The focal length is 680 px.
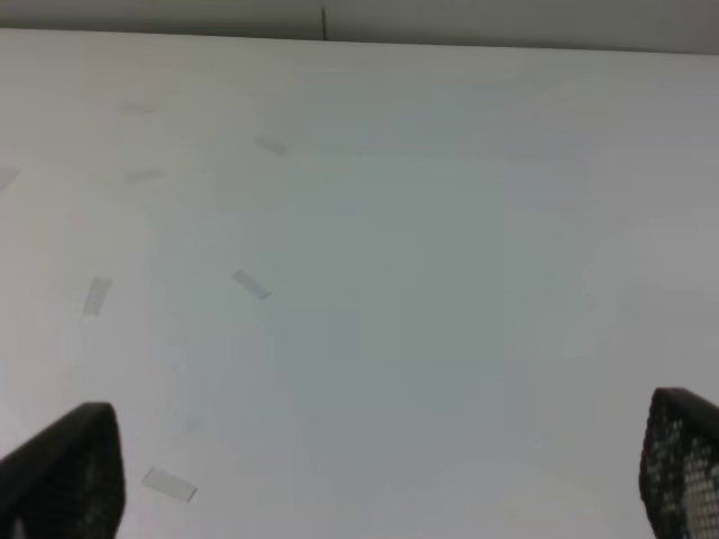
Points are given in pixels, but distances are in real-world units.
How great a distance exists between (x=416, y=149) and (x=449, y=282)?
0.466ft

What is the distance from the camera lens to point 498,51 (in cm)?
66.4

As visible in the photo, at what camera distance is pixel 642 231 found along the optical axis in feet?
1.69

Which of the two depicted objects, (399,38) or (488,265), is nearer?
(488,265)

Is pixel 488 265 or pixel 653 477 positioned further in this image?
pixel 488 265

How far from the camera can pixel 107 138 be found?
1.883 feet

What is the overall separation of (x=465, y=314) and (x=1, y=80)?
1.541 feet

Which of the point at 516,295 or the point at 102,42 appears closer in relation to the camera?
the point at 516,295

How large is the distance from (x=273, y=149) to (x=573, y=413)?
0.31 meters

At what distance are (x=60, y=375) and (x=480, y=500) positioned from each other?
0.27 meters

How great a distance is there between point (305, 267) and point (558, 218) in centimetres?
19.8

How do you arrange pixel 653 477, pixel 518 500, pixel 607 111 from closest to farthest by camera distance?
pixel 653 477
pixel 518 500
pixel 607 111

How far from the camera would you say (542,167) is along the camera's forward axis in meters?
0.56

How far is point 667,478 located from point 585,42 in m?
0.64

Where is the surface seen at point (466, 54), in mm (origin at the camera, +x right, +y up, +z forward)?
(101, 207, 660)

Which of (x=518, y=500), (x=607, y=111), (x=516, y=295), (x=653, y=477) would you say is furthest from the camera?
(x=607, y=111)

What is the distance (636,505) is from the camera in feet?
1.26

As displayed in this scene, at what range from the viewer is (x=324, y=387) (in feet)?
1.41

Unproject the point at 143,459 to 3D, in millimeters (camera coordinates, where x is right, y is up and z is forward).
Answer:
(-127, -110, 400)

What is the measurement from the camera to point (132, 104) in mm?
602

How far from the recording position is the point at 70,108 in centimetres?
59.8

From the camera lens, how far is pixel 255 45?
664 millimetres

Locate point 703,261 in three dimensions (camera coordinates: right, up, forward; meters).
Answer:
(0.246, 0.007, 0.498)
